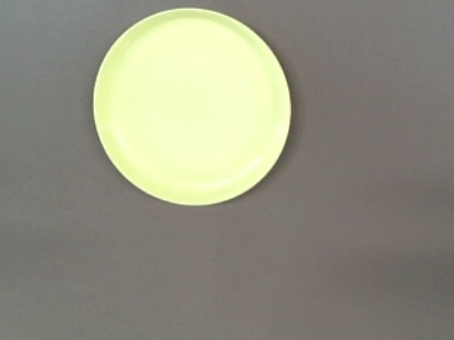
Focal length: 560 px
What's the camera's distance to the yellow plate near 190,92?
Roughly 53.4 centimetres.
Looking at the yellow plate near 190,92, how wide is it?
Close to 18.7 centimetres.
